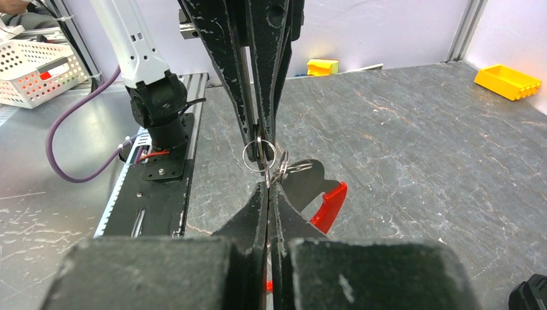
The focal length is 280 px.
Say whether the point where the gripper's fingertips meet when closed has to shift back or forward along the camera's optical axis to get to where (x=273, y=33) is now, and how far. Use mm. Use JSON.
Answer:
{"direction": "back", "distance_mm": 22}

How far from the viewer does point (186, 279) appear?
31mm

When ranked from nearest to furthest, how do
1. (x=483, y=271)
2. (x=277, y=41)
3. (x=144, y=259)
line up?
1. (x=144, y=259)
2. (x=277, y=41)
3. (x=483, y=271)

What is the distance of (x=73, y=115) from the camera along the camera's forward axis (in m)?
0.661

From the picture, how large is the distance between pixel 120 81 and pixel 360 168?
67.3cm

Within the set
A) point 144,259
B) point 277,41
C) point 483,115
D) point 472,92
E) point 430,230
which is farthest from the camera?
point 472,92

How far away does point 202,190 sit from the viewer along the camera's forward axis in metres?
0.464

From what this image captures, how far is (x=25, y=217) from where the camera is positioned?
0.437 metres

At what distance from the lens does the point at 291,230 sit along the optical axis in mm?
85

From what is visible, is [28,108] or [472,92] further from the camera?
[28,108]

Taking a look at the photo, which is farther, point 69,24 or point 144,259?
point 69,24

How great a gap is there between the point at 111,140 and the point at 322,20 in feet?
1.913

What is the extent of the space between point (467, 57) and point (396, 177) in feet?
1.869

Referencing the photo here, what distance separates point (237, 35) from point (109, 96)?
0.720 metres

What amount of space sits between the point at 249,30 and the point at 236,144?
424mm

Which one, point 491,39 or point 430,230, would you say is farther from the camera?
point 491,39

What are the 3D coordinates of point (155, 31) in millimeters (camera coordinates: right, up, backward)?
(-298, 317, -705)

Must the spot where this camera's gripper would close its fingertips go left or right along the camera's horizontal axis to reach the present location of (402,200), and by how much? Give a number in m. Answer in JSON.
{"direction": "right", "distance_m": 0.200}

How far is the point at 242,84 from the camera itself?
141 mm

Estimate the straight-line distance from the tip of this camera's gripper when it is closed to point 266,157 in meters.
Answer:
0.022

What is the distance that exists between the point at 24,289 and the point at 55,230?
3.37 inches

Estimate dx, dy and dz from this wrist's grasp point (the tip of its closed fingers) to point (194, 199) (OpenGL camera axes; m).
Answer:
(-0.124, -0.053, -0.301)

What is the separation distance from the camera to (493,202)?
41.0 cm

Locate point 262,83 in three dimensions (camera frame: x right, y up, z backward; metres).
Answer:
(-0.005, 0.036, -0.141)

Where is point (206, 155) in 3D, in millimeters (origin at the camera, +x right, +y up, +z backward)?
(-124, 1, -528)

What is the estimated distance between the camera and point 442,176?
0.452 m

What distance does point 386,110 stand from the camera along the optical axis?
60.1cm
